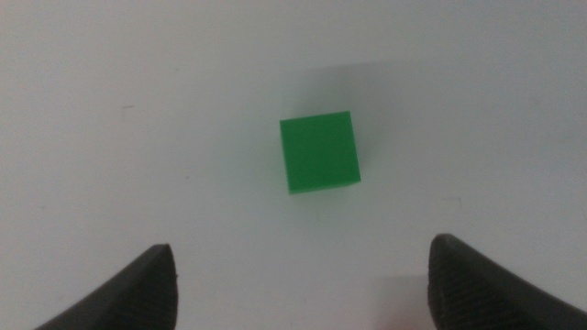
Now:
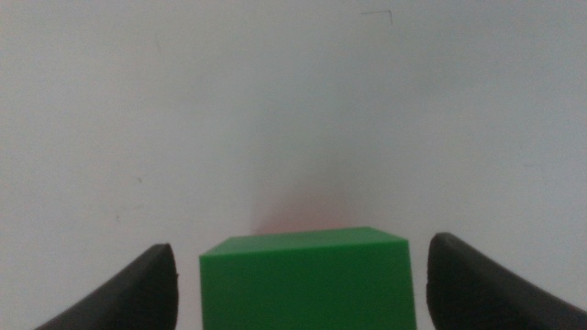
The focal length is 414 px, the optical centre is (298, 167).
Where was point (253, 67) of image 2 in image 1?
[393, 240]
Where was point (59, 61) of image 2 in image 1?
[277, 230]
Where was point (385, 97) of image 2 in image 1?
hidden
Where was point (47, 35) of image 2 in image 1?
[270, 213]
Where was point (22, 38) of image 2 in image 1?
[255, 215]
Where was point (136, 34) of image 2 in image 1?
[323, 216]
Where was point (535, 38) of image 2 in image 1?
[565, 231]
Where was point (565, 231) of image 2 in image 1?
out of view
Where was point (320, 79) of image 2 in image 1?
hidden
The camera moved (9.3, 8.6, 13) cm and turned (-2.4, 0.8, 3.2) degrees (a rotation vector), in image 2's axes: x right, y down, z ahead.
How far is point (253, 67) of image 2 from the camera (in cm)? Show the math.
Same point in image 1: (393, 240)
Lens distortion: small
Corrected for the turn = (393, 240) rotated by (2.4, -0.8, -3.2) degrees = (390, 217)
Parallax in y = 217 - 67 = 150 px
Pixels from centre = 217 - 167 = 50 px
Depth = (focal length * move down - pixels from centre * move ahead) / parallax = (414 * 8.6 - 50 * 13) / 150 = (3560.4 - 650) / 150 = 2910.4 / 150 = 19.4 cm
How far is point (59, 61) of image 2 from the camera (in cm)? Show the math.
Same point in image 1: (277, 230)
Lens distortion: small
Corrected for the turn = (277, 230) rotated by (2.4, -0.8, -3.2) degrees = (274, 214)
Parallax in x = 274 - 59 = 215 px
Pixels from centre = 274 - 298 = -24 px
Depth = (focal length * move right - pixels from centre * move ahead) / parallax = (414 * 9.3 - (-24) * 13) / 215 = (3850.2 - (-312)) / 215 = 4162.2 / 215 = 19.4 cm
